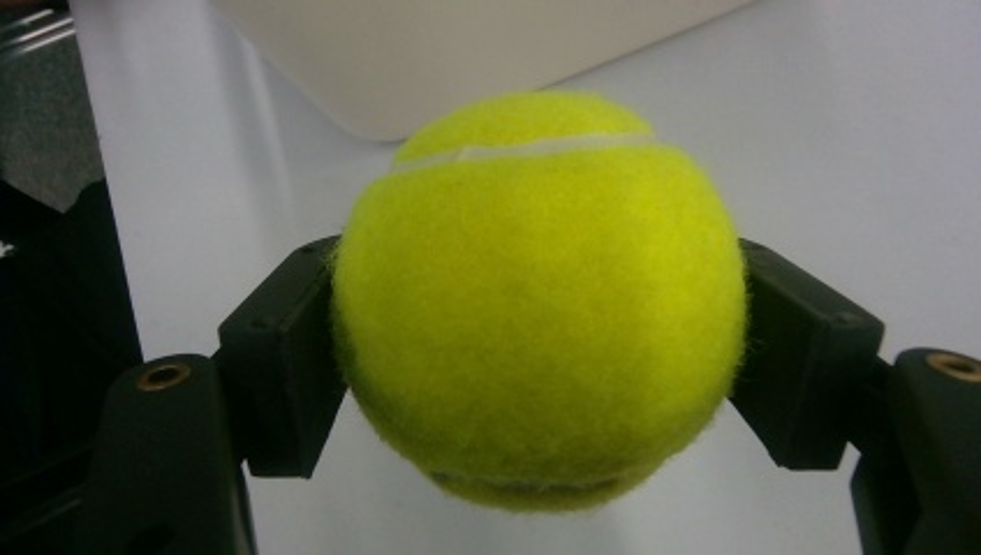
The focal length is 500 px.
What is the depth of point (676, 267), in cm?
6.9
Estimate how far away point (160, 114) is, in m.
0.270
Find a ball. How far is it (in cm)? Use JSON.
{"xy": [535, 260], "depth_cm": 6.6}
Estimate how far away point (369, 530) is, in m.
0.225
